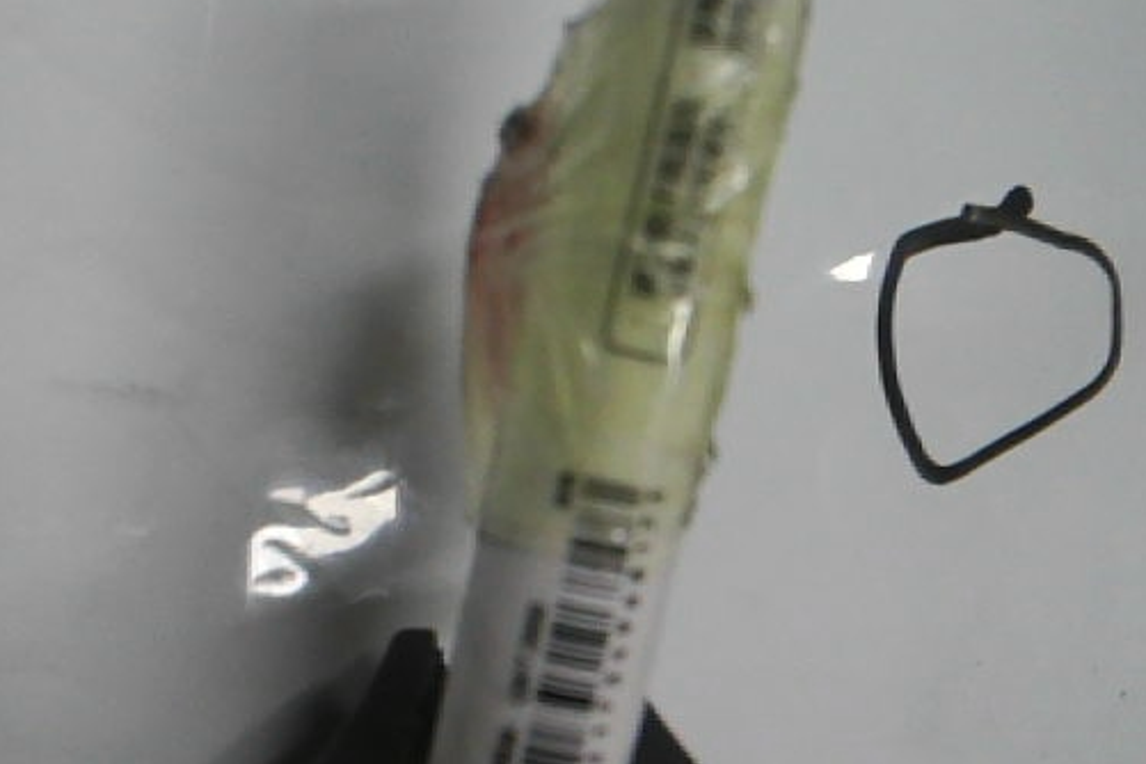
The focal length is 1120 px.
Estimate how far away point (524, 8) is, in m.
0.125
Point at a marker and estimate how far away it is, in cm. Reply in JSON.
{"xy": [627, 396], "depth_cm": 7.0}
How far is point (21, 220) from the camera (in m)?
0.099
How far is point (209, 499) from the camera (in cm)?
10.9
